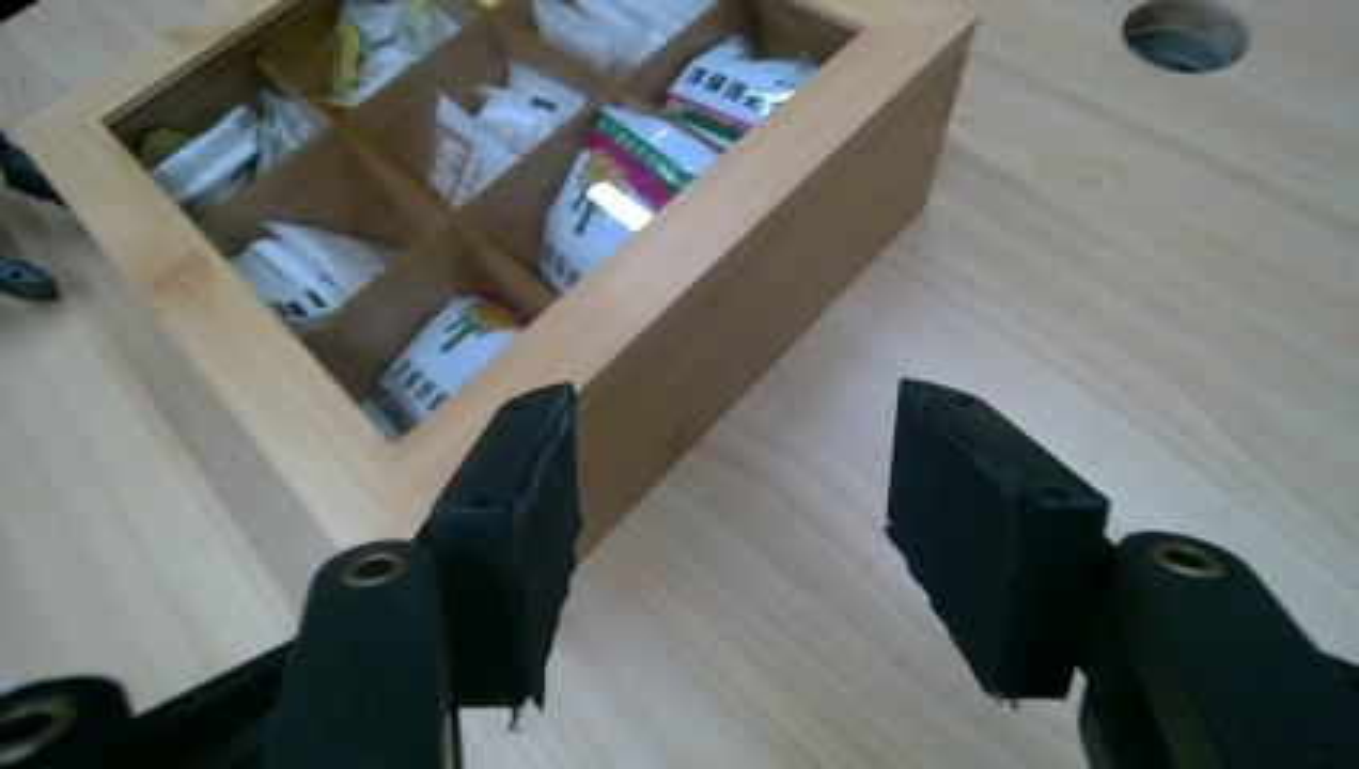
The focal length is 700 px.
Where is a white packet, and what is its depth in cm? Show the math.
Location: (639, 161)
Opposite edges: (545, 236), (669, 125)
Size in pixels = sqrt((669 - 545)^2 + (236 - 125)^2) = 166 px
Actual size: about 5.4 cm
Distance from the camera = focal length * actual size / size in pixels = 700 * 5.4 / 166 = 22.8 cm
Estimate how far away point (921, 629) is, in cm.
21.5
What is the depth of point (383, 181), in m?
0.241
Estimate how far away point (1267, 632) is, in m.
0.057
